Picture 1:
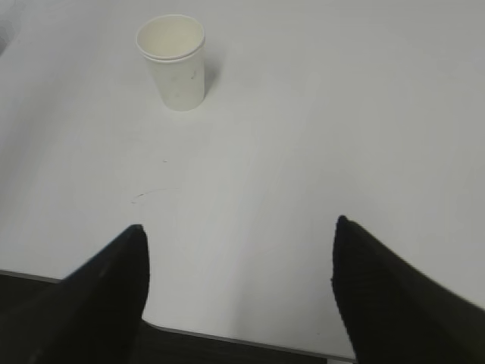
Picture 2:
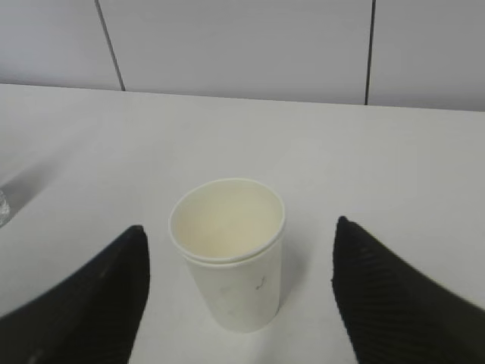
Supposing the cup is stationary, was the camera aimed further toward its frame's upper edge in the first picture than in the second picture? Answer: No
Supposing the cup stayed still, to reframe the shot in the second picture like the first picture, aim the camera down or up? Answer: Down
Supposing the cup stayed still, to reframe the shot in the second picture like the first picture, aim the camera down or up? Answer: Down
